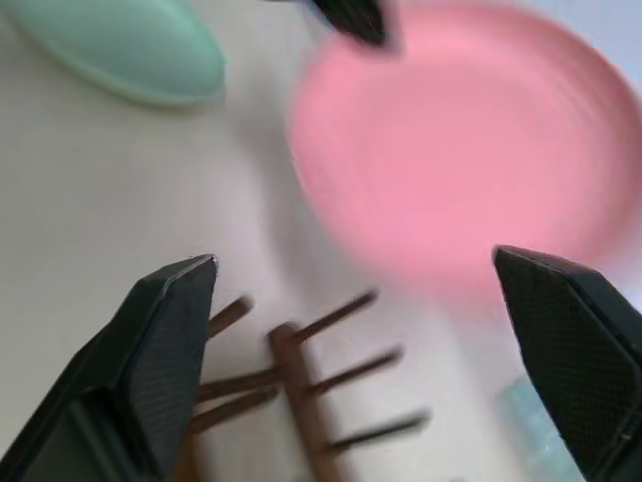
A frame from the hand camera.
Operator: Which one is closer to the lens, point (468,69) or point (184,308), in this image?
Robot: point (184,308)
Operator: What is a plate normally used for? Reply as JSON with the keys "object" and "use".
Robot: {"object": "plate", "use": "holding or serving food"}
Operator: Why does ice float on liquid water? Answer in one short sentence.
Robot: Ice floats because it is less dense than liquid water.
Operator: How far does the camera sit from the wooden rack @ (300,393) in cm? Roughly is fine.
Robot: 25 cm
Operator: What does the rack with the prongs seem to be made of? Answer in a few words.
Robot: Brown wood
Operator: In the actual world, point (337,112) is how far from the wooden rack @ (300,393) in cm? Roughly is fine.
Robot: 18 cm
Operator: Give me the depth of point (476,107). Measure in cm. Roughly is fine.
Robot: 24 cm
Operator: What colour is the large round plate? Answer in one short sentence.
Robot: The large round plate is pink.
